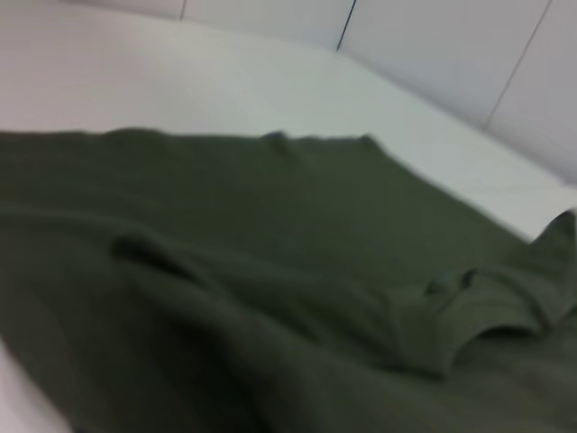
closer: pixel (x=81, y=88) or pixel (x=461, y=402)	pixel (x=461, y=402)
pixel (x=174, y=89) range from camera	66.6 cm
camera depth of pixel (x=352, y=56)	120.9 cm
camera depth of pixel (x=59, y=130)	47.8 cm
